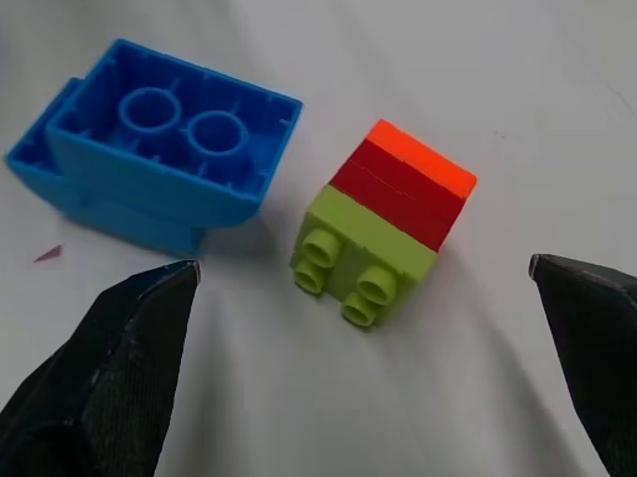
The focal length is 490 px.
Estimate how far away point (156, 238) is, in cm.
12.5
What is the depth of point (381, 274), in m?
0.113
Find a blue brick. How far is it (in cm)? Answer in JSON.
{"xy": [156, 150], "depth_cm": 10.5}
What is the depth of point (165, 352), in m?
0.083
